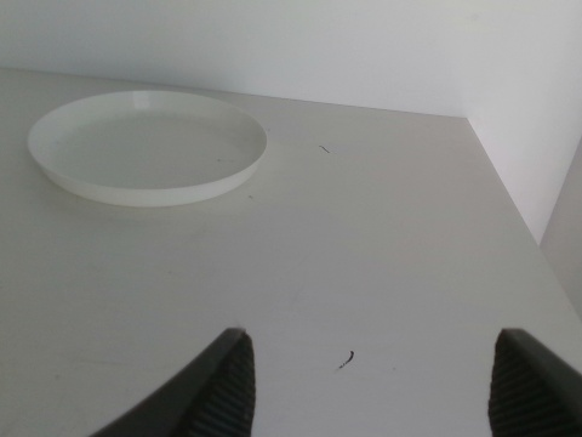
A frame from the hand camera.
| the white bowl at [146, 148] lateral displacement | Left: 0.185 m. |
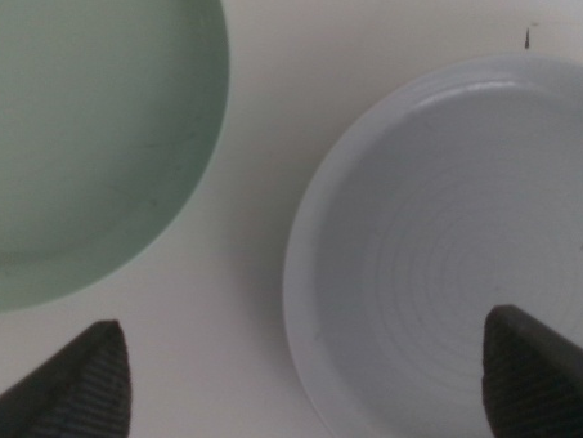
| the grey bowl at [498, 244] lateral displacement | Right: 0.083 m. |
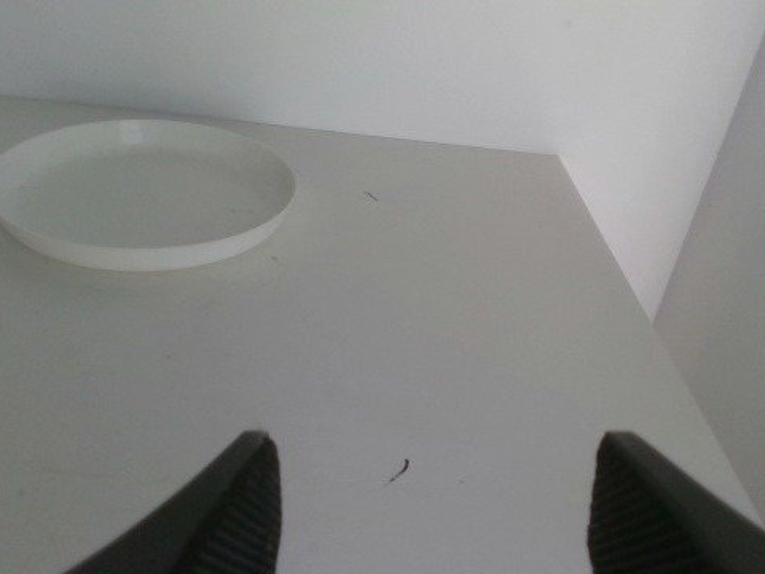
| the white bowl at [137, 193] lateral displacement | Left: 0.186 m. |
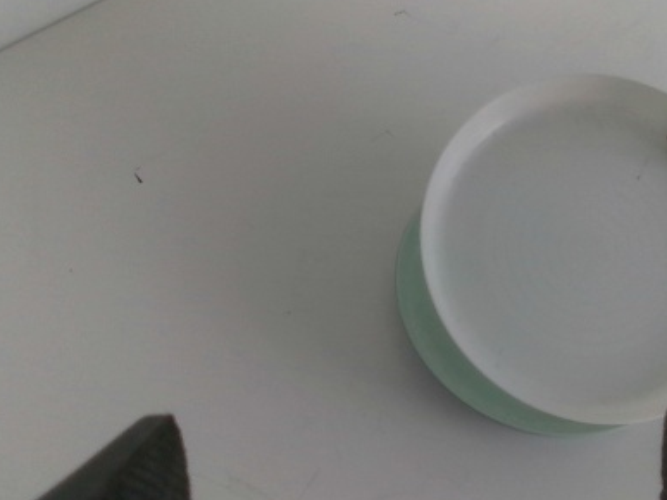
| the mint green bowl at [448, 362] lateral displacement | Right: 0.020 m. |
